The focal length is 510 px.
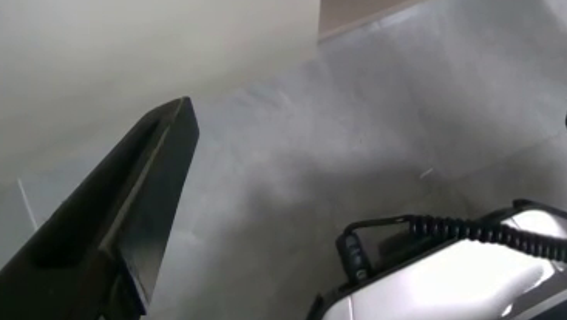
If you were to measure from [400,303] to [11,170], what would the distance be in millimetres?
454

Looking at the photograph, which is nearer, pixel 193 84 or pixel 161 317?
pixel 193 84

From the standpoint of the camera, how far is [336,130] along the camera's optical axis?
0.750 metres

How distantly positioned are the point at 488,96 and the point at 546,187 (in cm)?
16.5

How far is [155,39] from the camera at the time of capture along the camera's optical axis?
419mm

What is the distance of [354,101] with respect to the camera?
2.468ft

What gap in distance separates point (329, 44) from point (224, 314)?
42.4 cm

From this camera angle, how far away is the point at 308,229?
2.436 ft

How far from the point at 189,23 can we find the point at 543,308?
0.429m

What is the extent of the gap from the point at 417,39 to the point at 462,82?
9.7 cm

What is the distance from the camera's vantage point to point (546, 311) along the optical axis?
0.483 m

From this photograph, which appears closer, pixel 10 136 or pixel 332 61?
pixel 10 136

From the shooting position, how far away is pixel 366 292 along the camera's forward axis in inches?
19.25

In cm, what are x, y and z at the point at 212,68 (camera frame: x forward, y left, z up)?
(55.3, 7.5, 9.8)

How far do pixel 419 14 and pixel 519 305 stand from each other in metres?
0.466

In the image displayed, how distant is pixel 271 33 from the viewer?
1.690ft

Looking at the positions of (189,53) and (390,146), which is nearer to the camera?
(189,53)

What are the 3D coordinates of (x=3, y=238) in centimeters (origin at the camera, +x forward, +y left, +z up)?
(66.3, 33.6, -9.5)

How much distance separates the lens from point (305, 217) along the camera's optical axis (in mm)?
744

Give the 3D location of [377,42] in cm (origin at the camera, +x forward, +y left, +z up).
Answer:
(75.9, -14.5, 18.1)

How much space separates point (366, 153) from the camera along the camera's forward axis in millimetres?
746
